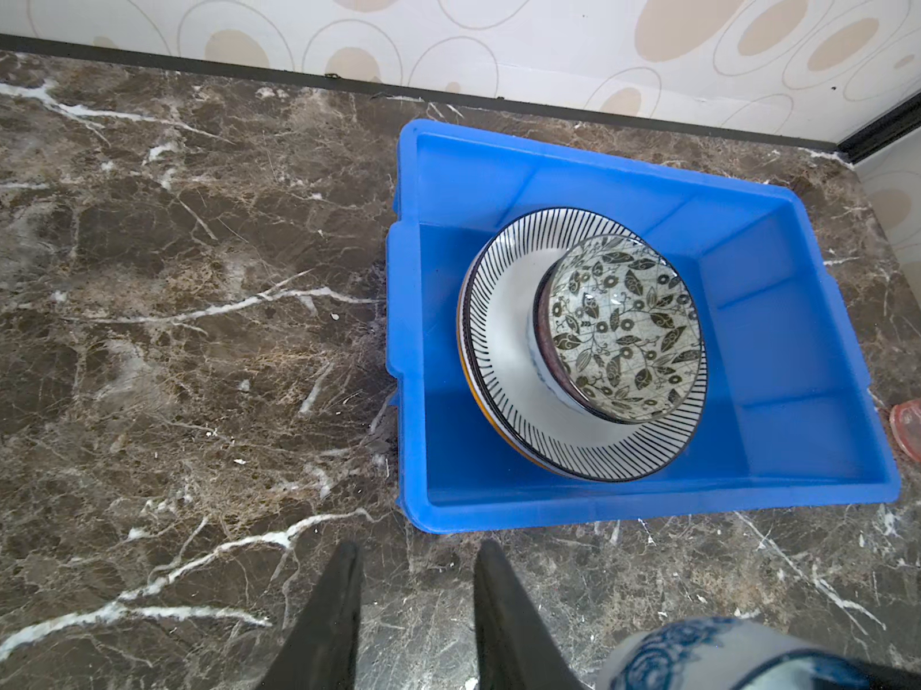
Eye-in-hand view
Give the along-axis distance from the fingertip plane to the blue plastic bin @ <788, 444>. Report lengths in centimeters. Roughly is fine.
20 cm or so.

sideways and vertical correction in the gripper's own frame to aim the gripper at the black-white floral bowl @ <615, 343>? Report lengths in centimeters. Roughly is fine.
It's 15 cm right and 4 cm down in the gripper's frame.

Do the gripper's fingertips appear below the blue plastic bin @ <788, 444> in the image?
Yes.

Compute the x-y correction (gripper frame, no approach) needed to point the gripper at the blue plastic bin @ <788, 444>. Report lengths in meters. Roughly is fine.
To center the blue plastic bin @ <788, 444> on the tool axis, the gripper moves 0.32 m right and 0.13 m down.

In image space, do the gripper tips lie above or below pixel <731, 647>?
The gripper tips appear above pixel <731, 647> in the picture.

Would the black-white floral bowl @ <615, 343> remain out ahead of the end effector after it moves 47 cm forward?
no

